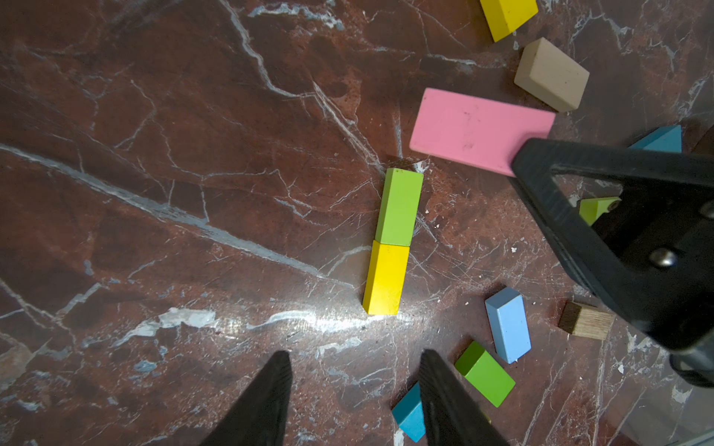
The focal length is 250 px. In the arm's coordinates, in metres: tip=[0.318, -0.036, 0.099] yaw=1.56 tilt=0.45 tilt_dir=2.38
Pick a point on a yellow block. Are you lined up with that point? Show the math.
Yellow block: pixel (388, 262)
Spot straight below the gripper: (316, 279)
Error right in the image ≈ 0.049 m
Error up in the image ≈ 0.011 m
Image right, in the arm's axes = (cos(yaw), sin(yaw)) = (cos(1.56), sin(1.56)) = (0.011, 1.000)
Image up, in the arm's axes = (-sin(yaw), cos(yaw)) = (-1.000, 0.011)
Move = error right × image right + error up × image up = 0.049 × (0.011, 1.000) + 0.011 × (-1.000, 0.011) = (-0.010, 0.049) m
Target = tip + move = (0.318, -0.036) + (-0.010, 0.049) = (0.308, 0.013) m
Length of the move = √((-0.010)² + 0.049²) = 0.050 m
Lined up (within 0.02 m)? 0.050 ≥ 0.02, so no
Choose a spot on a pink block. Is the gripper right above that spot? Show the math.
Pink block: pixel (472, 131)
Spot straight below the gripper: (316, 279)
Error right in the image ≈ 0.067 m
Error up in the image ≈ 0.087 m
Image right, in the arm's axes = (cos(yaw), sin(yaw)) = (cos(1.56), sin(1.56)) = (0.011, 1.000)
Image up, in the arm's axes = (-sin(yaw), cos(yaw)) = (-1.000, 0.011)
Move = error right × image right + error up × image up = 0.067 × (0.011, 1.000) + 0.087 × (-1.000, 0.011) = (-0.086, 0.068) m
Target = tip + move = (0.318, -0.036) + (-0.086, 0.068) = (0.232, 0.032) m
Length of the move = √((-0.086)² + 0.068²) = 0.110 m
Lined up (within 0.02 m)? 0.110 ≥ 0.02, so no
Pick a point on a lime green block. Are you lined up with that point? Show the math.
Lime green block: pixel (477, 364)
Spot straight below the gripper: (316, 279)
Error right in the image ≈ 0.137 m
Error up in the image ≈ -0.086 m
Image right, in the arm's axes = (cos(yaw), sin(yaw)) = (cos(1.56), sin(1.56)) = (0.011, 1.000)
Image up, in the arm's axes = (-sin(yaw), cos(yaw)) = (-1.000, 0.011)
Move = error right × image right + error up × image up = 0.137 × (0.011, 1.000) + (-0.086) × (-1.000, 0.011) = (0.088, 0.136) m
Target = tip + move = (0.318, -0.036) + (0.088, 0.136) = (0.406, 0.100) m
Length of the move = √(0.088² + 0.136²) = 0.162 m
Lined up (within 0.02 m)? 0.162 ≥ 0.02, so no
